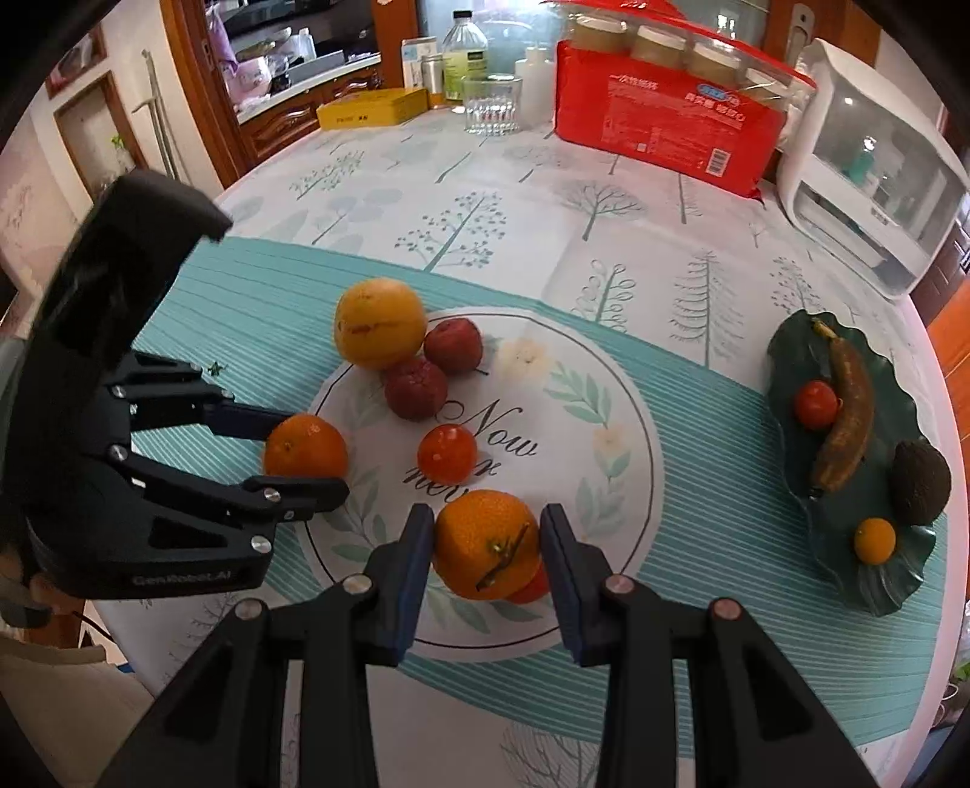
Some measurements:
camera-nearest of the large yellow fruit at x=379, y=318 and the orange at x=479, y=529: the orange
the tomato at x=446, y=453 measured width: 28 mm
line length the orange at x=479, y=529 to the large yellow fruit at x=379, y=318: 115 mm
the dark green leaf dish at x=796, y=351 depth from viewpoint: 192 mm
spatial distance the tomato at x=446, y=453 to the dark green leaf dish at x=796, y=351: 248 mm
